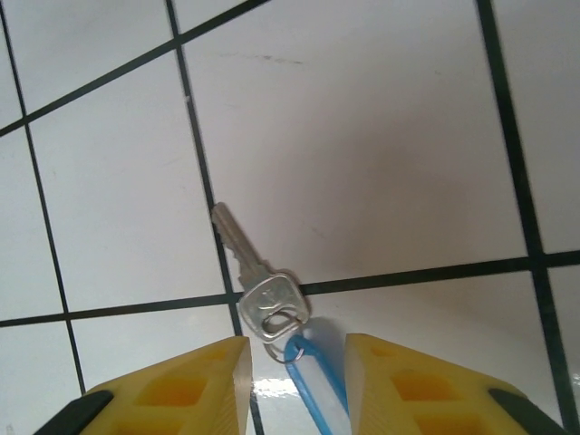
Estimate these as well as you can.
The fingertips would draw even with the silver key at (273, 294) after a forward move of 1.4 in.
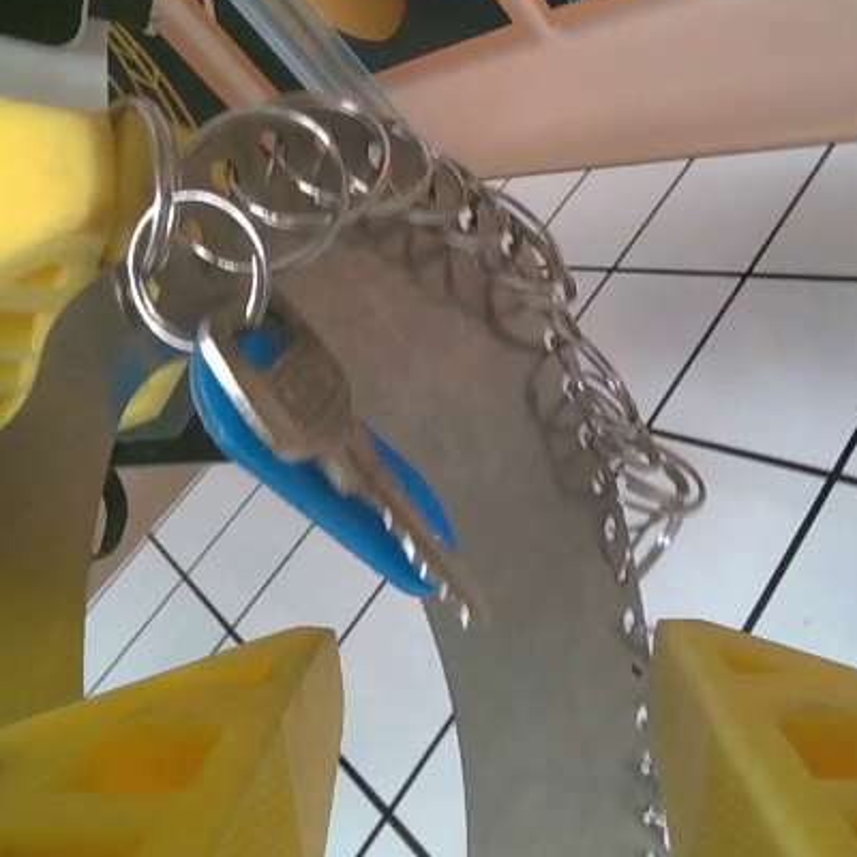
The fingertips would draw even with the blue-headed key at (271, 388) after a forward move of 0.6 in.
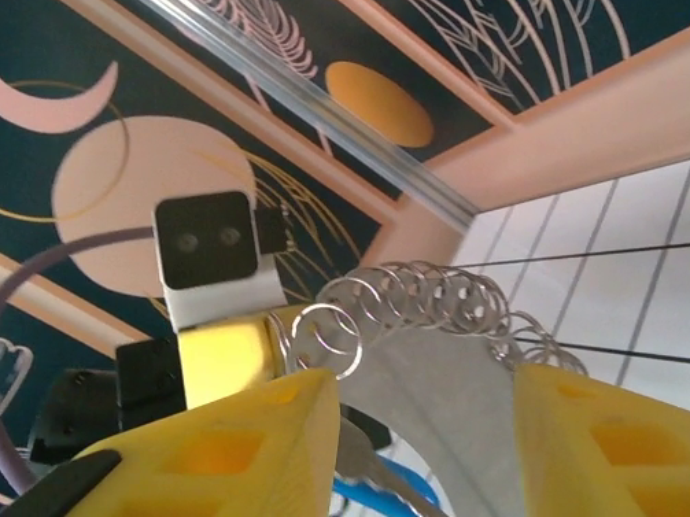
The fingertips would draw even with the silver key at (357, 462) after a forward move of 1.7 in.
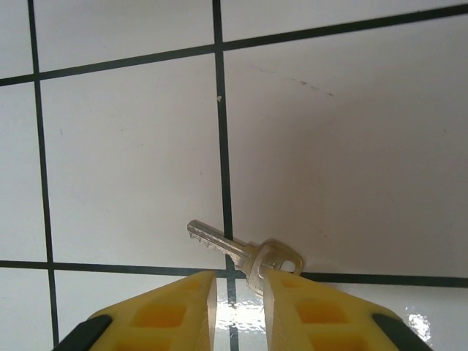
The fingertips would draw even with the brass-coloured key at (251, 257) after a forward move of 1.2 in.
